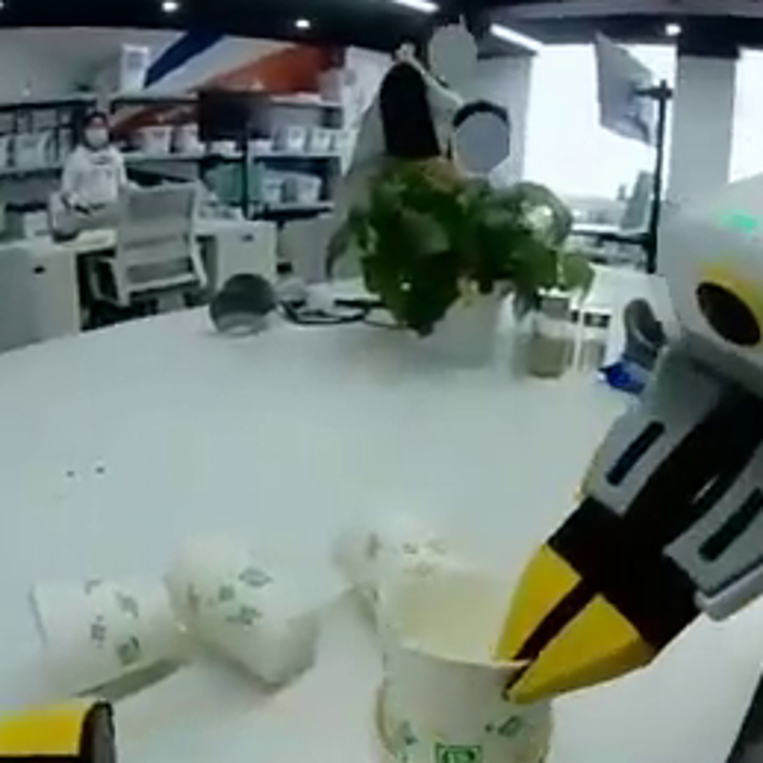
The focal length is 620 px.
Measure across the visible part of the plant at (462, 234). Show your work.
True size ≈ 30.8 cm
Opposite edges: (360, 260), (566, 209)
Size in pixels = √((566 - 360)² + (260 - 209)²) = 212 px
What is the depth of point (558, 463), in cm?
64.0
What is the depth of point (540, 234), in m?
0.85
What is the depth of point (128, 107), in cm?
436.7
